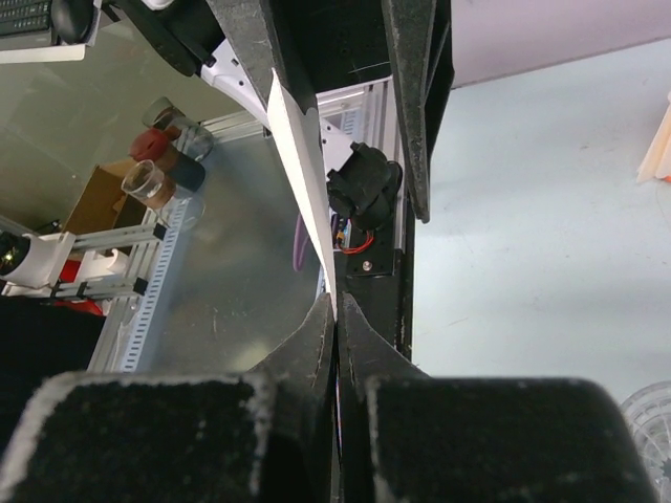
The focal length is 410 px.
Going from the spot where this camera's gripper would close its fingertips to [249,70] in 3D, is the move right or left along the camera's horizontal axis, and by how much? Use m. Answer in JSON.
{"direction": "left", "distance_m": 0.029}

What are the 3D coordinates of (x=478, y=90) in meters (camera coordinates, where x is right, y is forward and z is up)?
(0.235, 0.692, 0.277)

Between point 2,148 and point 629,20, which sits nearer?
point 629,20

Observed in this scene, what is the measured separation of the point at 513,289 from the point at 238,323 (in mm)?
419

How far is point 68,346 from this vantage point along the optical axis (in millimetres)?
835

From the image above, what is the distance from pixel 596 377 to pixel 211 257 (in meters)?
0.63

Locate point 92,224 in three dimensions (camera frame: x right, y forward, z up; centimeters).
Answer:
(-78.1, 128.4, 9.2)

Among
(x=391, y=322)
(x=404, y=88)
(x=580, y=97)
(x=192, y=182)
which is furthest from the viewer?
(x=192, y=182)

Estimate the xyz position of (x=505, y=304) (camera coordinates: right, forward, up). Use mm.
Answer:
(208, 513, -63)

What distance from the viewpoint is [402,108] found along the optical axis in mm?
134

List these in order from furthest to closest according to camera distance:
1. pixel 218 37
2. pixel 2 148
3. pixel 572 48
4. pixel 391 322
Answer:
pixel 2 148, pixel 572 48, pixel 391 322, pixel 218 37

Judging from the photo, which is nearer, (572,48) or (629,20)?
(629,20)

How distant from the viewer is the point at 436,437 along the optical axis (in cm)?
3.1

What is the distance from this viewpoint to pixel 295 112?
139 mm

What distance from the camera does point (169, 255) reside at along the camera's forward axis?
0.81 metres

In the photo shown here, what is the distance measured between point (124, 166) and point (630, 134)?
1.35 meters

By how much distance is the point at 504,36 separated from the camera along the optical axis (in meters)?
0.68

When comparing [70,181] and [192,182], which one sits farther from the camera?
[70,181]

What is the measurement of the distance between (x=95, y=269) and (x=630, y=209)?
979 millimetres

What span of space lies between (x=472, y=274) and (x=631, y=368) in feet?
0.66

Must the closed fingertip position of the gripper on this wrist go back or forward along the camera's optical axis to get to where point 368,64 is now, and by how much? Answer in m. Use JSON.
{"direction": "forward", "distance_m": 0.034}

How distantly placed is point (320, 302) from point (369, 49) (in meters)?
0.12

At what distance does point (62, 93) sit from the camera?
1.48 metres

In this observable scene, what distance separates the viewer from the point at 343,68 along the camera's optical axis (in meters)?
0.18

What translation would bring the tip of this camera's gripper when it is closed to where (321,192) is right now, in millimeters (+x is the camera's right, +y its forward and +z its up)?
(-6, 0, 39)

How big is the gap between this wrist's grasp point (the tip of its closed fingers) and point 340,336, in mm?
50

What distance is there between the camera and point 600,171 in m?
0.54
